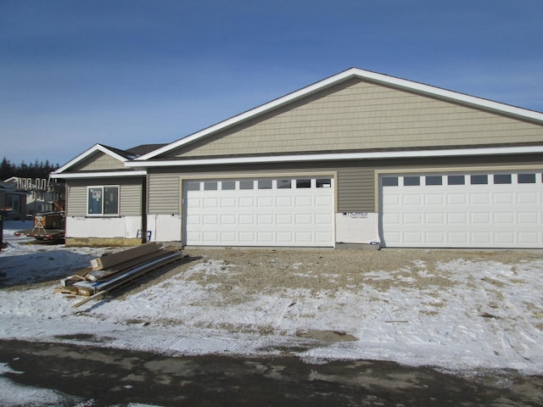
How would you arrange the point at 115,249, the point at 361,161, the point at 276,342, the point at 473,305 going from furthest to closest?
the point at 115,249 > the point at 361,161 > the point at 473,305 > the point at 276,342

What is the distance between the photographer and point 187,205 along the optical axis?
13461 mm

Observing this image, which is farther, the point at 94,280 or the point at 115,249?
the point at 115,249

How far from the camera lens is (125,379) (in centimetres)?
441

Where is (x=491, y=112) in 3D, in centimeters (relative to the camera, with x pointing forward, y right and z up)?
(1168, 665, 275)

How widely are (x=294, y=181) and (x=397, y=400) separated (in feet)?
30.4

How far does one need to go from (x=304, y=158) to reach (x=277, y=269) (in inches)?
163

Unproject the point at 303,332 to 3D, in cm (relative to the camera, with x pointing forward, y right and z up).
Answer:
(612, 50, -205)

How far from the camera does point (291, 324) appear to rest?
6438mm

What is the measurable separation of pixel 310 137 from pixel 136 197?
792cm

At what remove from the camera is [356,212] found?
475 inches

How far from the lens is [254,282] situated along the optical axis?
8562 millimetres

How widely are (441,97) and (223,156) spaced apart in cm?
714

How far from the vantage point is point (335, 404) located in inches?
147

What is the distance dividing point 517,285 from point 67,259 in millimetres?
12364

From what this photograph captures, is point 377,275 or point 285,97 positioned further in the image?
point 285,97

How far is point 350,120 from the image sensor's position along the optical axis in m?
12.6

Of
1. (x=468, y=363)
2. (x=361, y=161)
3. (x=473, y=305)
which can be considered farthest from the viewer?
(x=361, y=161)

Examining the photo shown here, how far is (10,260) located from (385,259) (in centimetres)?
1130

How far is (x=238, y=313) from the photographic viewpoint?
6969mm

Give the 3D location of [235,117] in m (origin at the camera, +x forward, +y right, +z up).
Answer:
(13.05, -1.22, 2.90)

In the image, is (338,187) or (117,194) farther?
(117,194)

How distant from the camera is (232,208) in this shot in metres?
13.0
